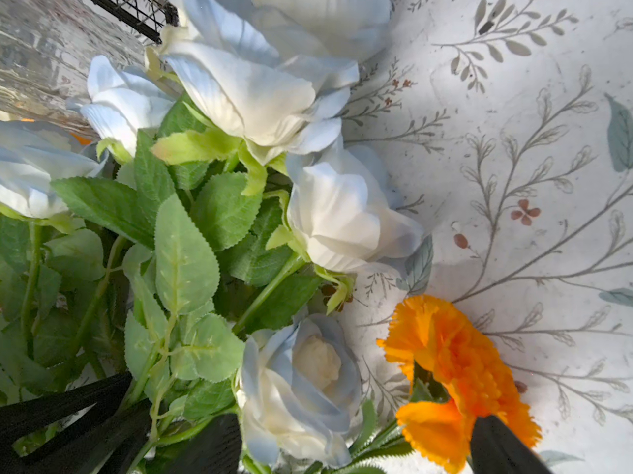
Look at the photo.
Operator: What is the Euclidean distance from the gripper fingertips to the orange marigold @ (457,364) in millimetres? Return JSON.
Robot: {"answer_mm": 54}
